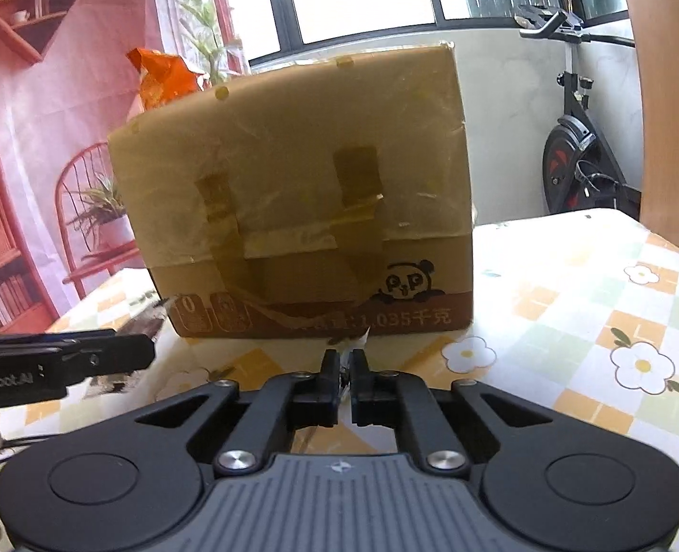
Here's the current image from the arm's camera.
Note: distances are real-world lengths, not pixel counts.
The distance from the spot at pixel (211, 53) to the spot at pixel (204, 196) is 1.24 m.
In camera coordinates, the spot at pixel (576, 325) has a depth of 0.23 m.
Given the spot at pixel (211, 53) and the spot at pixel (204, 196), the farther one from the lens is the spot at pixel (211, 53).
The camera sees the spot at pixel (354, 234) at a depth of 0.24 m.
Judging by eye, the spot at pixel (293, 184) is 0.23 m from the camera.
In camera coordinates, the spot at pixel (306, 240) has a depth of 0.25 m.
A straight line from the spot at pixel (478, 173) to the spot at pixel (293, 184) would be 1.52 m long.
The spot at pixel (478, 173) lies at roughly 1.53 m from the camera.
